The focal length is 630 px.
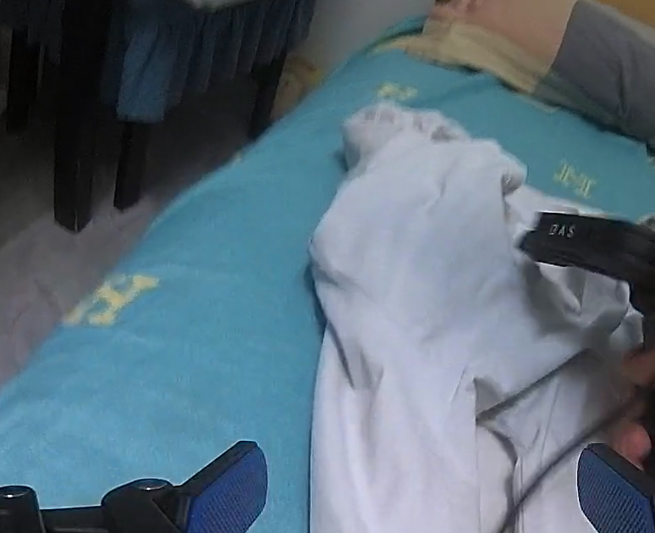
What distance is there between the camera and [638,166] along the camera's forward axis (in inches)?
26.00

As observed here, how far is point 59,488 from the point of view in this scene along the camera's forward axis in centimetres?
23.4

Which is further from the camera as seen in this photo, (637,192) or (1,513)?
(637,192)

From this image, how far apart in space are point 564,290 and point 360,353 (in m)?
0.116

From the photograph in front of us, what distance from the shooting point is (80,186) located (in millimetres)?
883

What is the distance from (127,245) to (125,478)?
73.3cm

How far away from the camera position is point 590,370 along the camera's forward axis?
1.052 feet

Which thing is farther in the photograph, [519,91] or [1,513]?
[519,91]

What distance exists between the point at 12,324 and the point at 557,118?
2.411 ft

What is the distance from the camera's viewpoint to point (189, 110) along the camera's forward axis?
123.1cm

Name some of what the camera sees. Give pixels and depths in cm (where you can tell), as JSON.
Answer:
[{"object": "pale shirt", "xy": [418, 322]}, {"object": "bed", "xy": [148, 322], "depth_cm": 32.0}]

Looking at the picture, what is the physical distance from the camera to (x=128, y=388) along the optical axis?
0.283 m

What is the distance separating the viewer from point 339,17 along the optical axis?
1.245 metres

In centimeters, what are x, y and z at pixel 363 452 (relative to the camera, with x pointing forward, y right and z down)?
(27.6, 1.5, 8.3)

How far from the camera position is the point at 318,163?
46.8 centimetres

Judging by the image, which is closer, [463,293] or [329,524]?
[329,524]

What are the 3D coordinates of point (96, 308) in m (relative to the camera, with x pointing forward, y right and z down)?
(0.329, -0.127, 0.021)

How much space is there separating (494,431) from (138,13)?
689 mm
